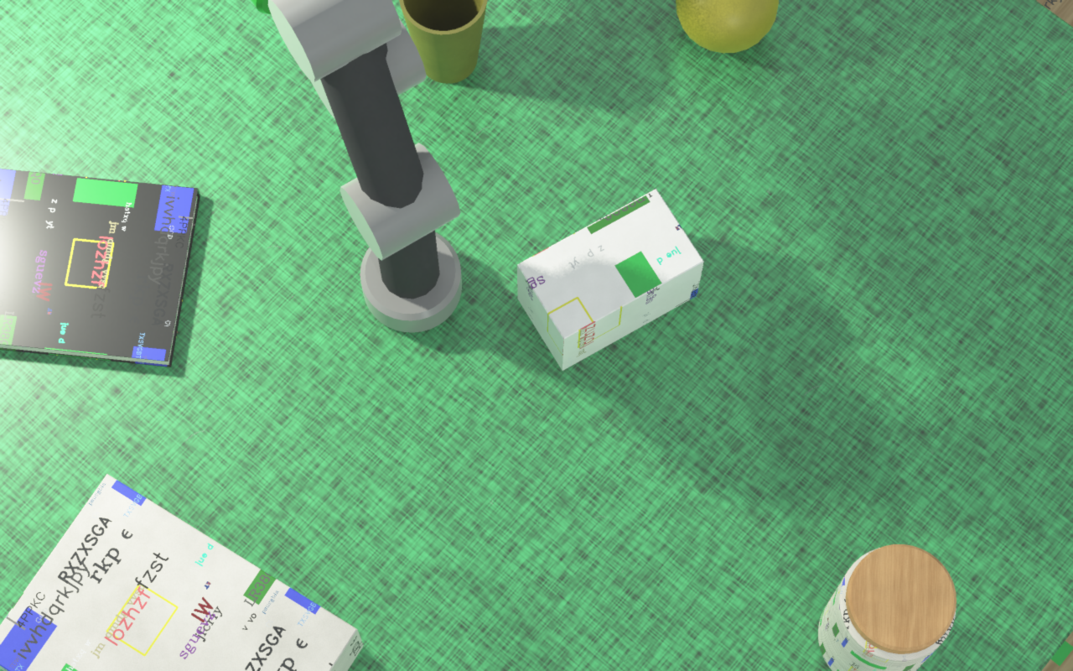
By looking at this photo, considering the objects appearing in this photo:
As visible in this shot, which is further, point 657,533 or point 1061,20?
point 1061,20

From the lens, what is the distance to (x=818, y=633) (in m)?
1.565

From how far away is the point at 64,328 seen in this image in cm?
163.4

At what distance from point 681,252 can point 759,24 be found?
211 millimetres

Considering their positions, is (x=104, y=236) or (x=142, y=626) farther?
(x=104, y=236)

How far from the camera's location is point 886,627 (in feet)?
4.702

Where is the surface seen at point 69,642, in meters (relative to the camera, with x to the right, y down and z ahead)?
(-0.328, 0.216, 1.508)

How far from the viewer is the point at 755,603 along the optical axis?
1581 millimetres

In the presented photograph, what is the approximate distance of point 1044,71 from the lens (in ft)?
5.658

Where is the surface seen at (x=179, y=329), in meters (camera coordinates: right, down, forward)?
(-0.274, -0.005, 1.650)

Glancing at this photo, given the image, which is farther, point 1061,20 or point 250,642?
point 1061,20

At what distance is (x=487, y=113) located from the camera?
1.711 metres

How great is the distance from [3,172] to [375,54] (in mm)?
445

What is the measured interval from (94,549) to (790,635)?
50.7 cm

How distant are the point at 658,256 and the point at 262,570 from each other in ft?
1.211

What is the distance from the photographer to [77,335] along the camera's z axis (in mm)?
1632

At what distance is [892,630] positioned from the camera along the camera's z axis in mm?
1433
